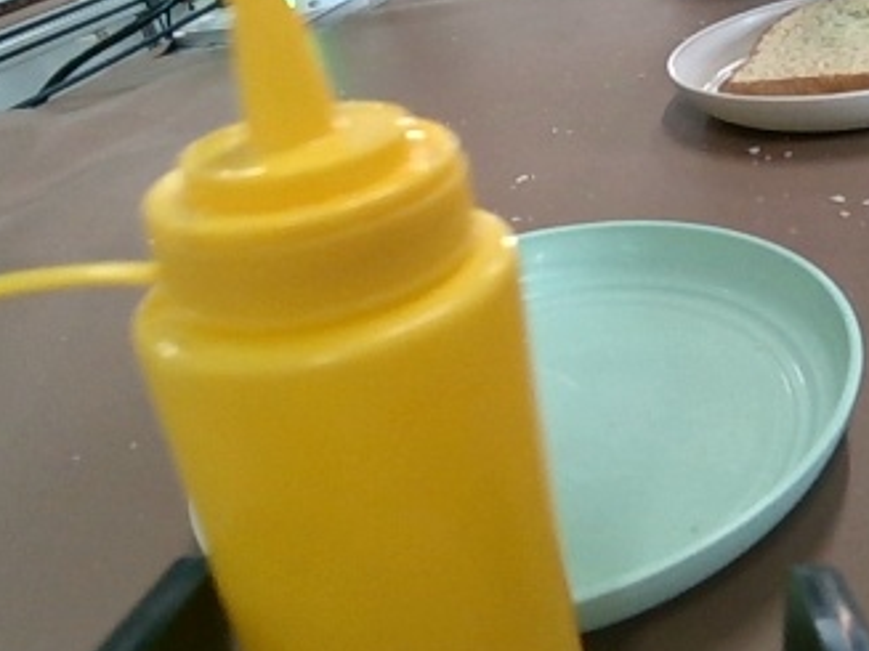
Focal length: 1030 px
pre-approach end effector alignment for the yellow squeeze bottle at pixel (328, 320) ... 0.6 inches to the left / 2.2 inches up
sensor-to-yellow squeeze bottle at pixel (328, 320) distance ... 4.1 inches
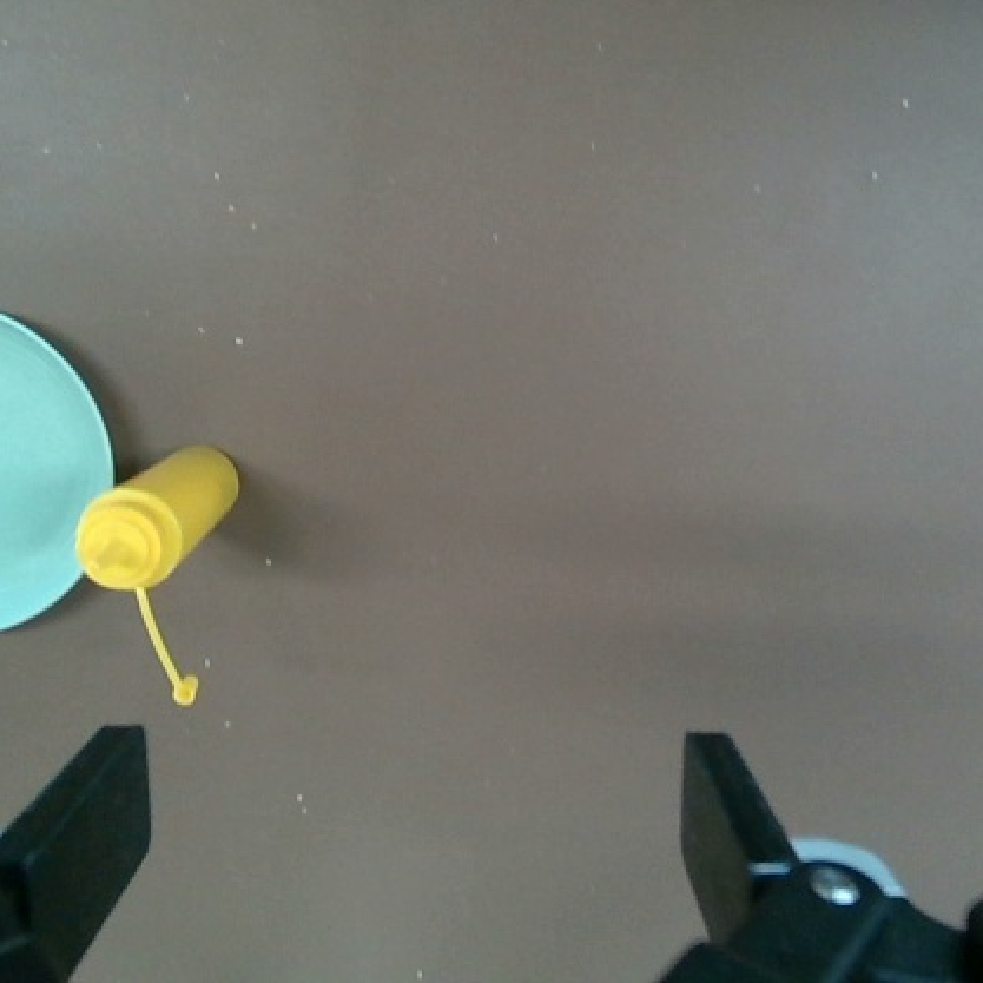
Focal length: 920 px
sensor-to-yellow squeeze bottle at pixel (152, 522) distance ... 16.1 inches
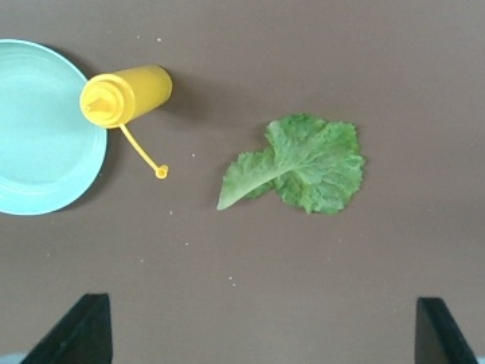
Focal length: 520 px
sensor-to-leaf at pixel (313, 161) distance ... 23.0 inches
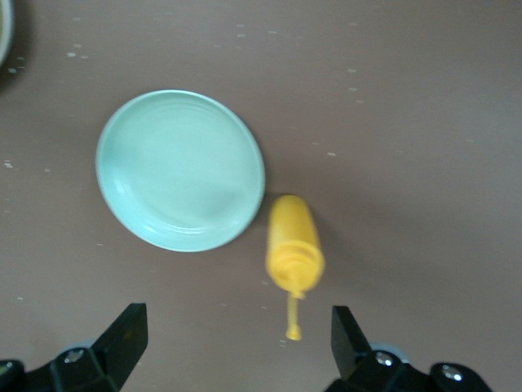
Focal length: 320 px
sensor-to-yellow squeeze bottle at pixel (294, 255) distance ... 10.5 inches
